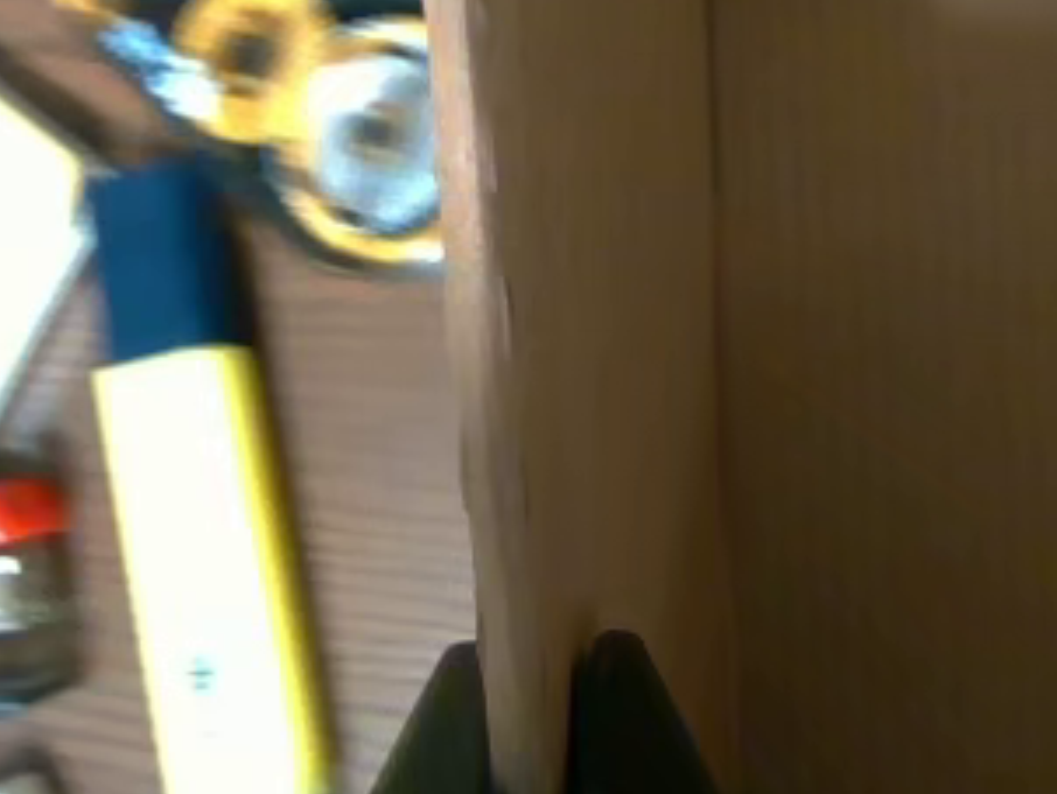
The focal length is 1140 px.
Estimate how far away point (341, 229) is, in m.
0.187
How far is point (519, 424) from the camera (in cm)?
7.3
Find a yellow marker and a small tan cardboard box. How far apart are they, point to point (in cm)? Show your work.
Yellow marker: pixel (201, 512), depth ≈ 18.4 cm
Small tan cardboard box: pixel (1041, 40), depth ≈ 15.0 cm
Gap across the image ≈ 13.9 cm
Depth gap = 18.4 − 15.0 = 3.4 cm
Straight-line distance = √(gap across the image² + depth gap²) = √(13.9² + 3.4²) = 14.3 cm
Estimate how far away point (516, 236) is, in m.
0.074
